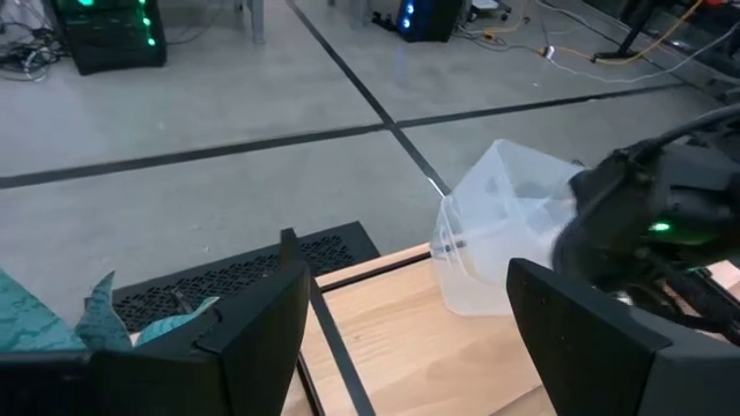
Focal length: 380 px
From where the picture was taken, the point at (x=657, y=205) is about 0.22 m away.
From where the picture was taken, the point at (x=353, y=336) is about 0.42 m away.
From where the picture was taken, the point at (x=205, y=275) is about 0.79 m away.
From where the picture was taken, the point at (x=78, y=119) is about 1.86 m away.
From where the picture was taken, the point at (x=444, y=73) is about 3.00 m away.
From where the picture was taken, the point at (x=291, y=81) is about 2.48 m away.
